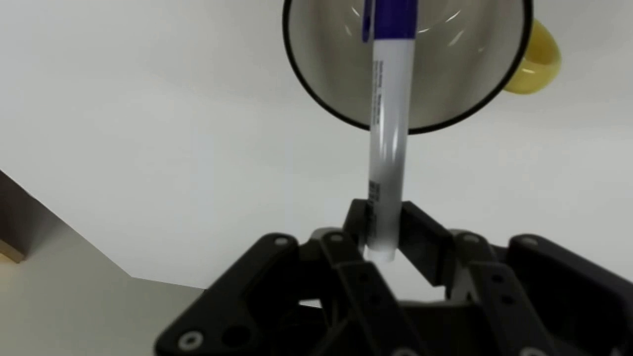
dist the slim white plastic marker at pixel [390, 124] to the spot at [43, 20]	30.1 cm
dist the spot at [295, 144] to the spot at [56, 296]	102.2 cm
dist the spot at [302, 49] to the spot at [374, 293]	15.3 cm
